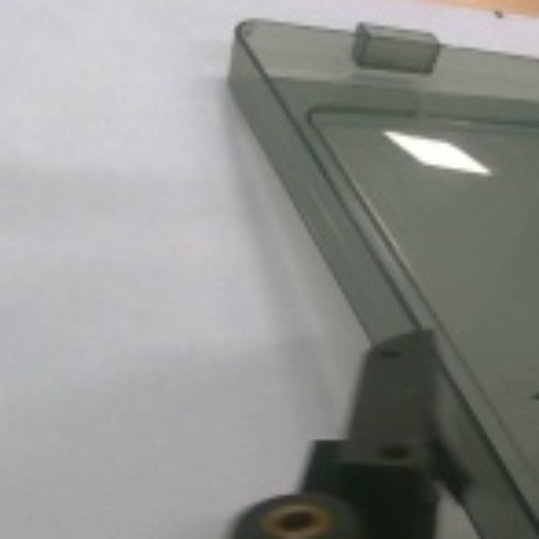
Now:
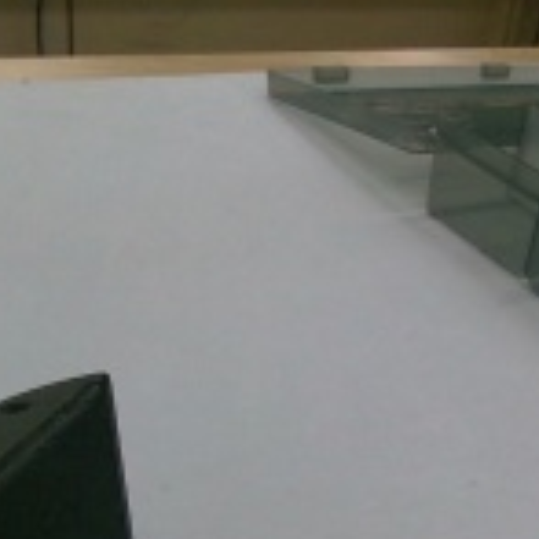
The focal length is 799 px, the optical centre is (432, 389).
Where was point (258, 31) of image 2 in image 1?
out of view
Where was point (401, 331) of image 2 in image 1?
out of view
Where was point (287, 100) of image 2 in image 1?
[265, 121]
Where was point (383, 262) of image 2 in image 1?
out of view
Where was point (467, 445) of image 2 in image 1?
out of view
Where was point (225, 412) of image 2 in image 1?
out of view
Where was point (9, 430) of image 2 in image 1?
on the gripper
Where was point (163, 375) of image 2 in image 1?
out of view
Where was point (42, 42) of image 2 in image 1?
out of view
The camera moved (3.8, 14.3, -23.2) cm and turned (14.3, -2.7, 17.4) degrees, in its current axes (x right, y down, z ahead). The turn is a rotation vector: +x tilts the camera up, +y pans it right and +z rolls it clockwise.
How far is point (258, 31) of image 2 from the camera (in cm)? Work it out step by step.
Match in image 1: out of view, so can't triangulate
Depth ≈ 159.0 cm
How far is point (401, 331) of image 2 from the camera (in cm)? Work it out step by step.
Match in image 1: out of view, so can't triangulate
Depth ≈ 25.3 cm
